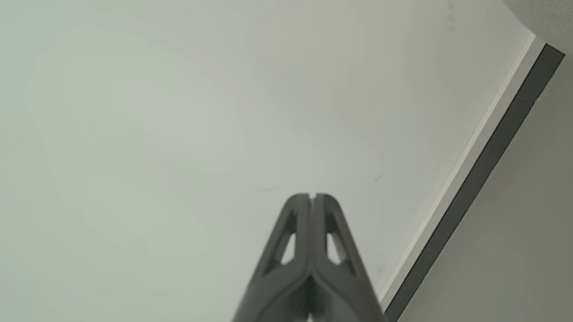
Could you estimate how far the point at (82, 295) is from the camera?
87.0 cm
does the point at (114, 296) sit closer to the lens than the point at (97, 132) does
Yes or no?
no
Tell me the distance from the viewpoint to the point at (566, 136).
62.8 cm
